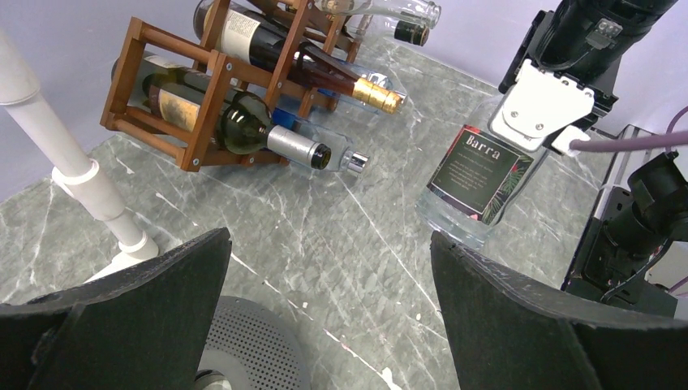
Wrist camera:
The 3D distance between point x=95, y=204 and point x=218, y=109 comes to 154 mm.
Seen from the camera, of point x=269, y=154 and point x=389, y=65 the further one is point x=389, y=65.
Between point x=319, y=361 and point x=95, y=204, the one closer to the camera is point x=95, y=204.
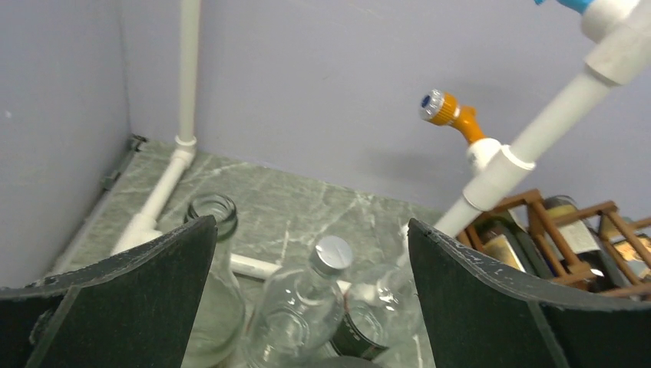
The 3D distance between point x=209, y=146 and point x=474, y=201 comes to 483 mm.
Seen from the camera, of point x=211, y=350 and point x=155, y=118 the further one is point x=155, y=118.
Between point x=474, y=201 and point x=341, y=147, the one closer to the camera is point x=474, y=201.
